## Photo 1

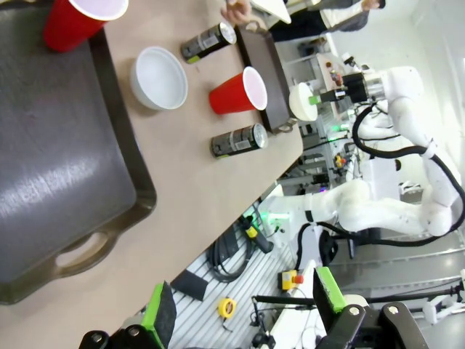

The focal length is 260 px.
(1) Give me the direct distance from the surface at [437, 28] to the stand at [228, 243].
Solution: approx 4.228m
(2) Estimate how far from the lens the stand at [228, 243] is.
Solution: I'd estimate 0.787m.
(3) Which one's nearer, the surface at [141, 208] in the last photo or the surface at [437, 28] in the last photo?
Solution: Pretty sure it's the surface at [141, 208] in the last photo.
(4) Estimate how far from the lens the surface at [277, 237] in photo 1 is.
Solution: Close to 1.024m.
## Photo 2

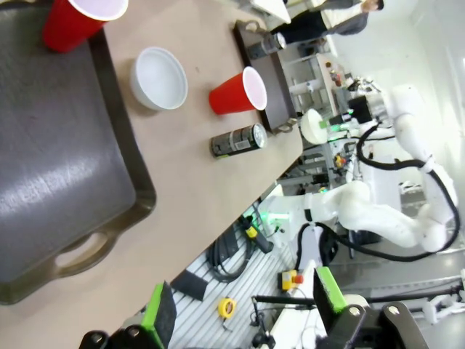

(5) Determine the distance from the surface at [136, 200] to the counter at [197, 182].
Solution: Just about 0.152m.
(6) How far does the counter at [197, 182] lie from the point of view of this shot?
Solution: Somewhere near 0.514m.
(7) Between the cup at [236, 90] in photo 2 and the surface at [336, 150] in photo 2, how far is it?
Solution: Best guess: 2.044m.
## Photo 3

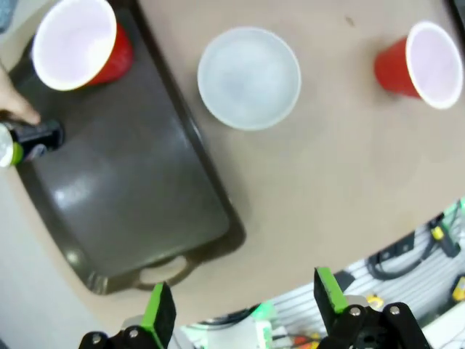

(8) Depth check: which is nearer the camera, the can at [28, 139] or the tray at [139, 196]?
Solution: Going with the can.
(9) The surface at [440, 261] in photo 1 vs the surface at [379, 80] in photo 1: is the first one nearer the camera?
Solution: Nope
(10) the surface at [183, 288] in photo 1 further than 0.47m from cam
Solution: Yep
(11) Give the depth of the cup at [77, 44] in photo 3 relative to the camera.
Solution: 0.209m or so.
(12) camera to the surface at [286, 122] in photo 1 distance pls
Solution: That's 0.962m.
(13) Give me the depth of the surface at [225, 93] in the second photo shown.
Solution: It's 0.549m away.
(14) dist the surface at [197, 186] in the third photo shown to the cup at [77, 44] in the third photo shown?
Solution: Approximately 0.230m.
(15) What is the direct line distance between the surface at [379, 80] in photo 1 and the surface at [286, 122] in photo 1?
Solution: Close to 0.401m.
